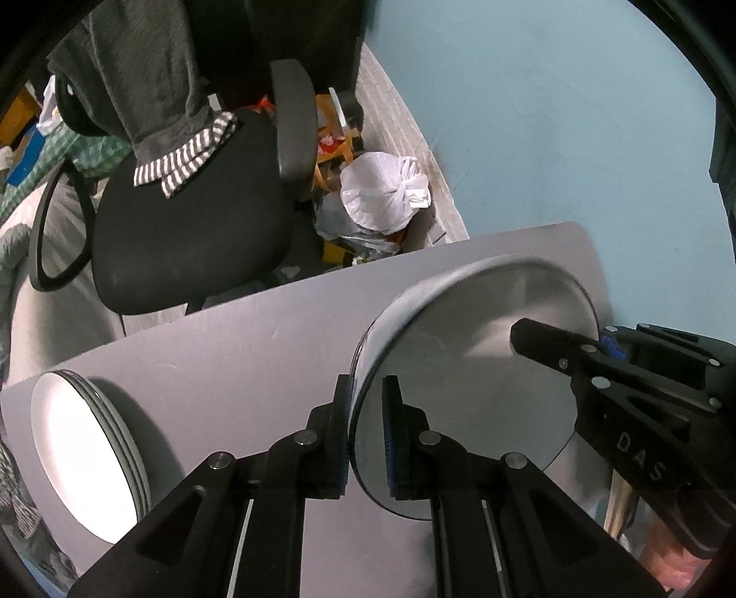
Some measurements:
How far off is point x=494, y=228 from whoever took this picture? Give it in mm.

It's about 434 millimeters away.

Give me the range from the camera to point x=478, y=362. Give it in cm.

Point x=478, y=362 sits about 13.8 centimeters away.

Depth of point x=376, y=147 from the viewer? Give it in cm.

It's roughly 80.6 centimeters from the lens.

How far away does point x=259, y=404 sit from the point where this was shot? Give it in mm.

The depth is 188 millimeters.

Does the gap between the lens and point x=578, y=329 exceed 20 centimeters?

No.

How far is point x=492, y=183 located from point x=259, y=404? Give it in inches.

Just about 17.5 inches.

